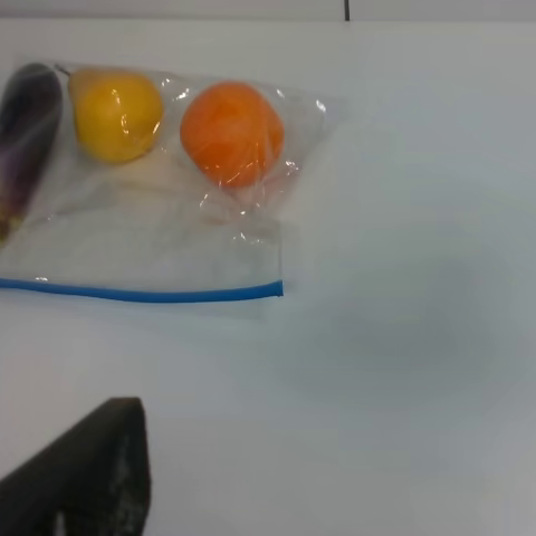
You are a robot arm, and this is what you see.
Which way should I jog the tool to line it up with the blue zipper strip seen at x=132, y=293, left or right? Left.
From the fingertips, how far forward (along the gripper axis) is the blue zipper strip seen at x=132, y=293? 32.3 centimetres.
